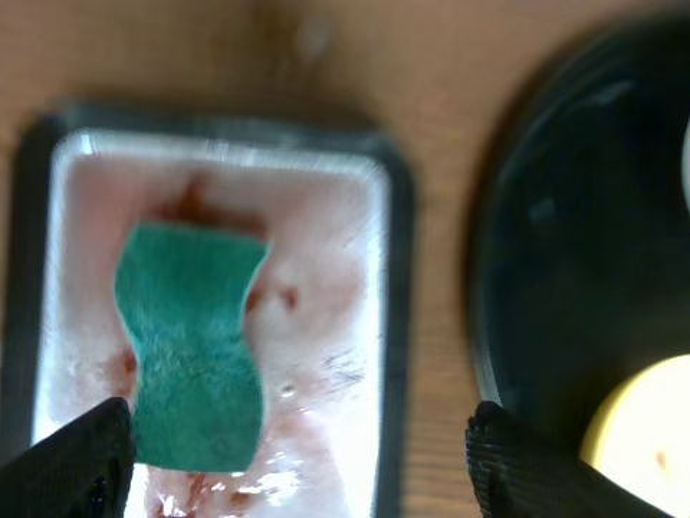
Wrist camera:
The lateral correction needed for the green sponge @ (187,271) is to the left.
